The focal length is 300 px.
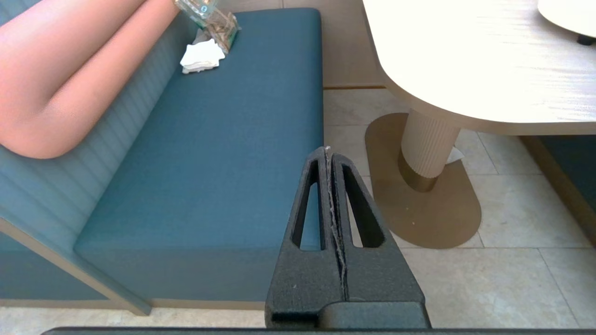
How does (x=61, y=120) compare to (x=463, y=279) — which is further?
(x=463, y=279)

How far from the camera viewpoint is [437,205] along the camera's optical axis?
116.2 cm

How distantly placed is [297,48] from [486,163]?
94.4cm

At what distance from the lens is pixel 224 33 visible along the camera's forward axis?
1.07 m

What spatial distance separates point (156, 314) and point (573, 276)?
1317 mm

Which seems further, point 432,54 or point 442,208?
point 442,208

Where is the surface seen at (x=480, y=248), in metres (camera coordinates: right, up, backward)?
(0.637, -0.268, -1.067)

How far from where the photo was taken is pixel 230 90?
2.952 feet

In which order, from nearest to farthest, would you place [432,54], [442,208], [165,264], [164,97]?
[432,54]
[165,264]
[164,97]
[442,208]

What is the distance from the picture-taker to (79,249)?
56.6 centimetres

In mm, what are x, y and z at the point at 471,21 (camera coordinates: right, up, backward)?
(304, 266, -535)

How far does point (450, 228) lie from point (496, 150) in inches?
20.33

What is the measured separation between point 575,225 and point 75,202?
152.3 centimetres

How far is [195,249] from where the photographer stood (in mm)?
553

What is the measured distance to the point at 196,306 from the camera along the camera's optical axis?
89.5 cm

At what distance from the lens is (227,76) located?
95.6 centimetres

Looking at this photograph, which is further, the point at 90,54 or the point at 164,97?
the point at 164,97

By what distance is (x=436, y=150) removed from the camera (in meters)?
1.06

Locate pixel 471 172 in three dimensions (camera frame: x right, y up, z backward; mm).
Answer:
(730, -4, -1286)

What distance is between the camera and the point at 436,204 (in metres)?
1.17

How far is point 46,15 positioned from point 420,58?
0.63 m

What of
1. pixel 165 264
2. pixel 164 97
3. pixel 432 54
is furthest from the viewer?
pixel 164 97

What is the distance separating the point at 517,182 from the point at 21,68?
1.54 meters
